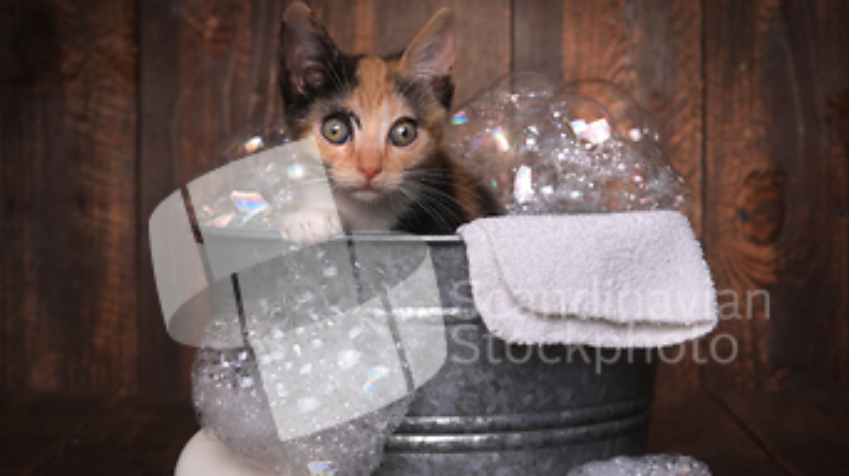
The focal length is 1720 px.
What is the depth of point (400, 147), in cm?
85.5
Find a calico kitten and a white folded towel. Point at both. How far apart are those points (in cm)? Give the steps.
Calico kitten: pixel (376, 132), depth ≈ 84.4 cm
White folded towel: pixel (592, 278), depth ≈ 77.4 cm
Offset across the image ≈ 12.4 cm
Depth offset = 84.4 - 77.4 = 7.0 cm
Total distance = √(offset across the image² + depth offset²) = √(12.4² + 7.0²) = 14.2 cm
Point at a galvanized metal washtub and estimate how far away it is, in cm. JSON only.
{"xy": [492, 427], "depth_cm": 79.8}
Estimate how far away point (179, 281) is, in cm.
82.0
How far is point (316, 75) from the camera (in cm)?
85.2
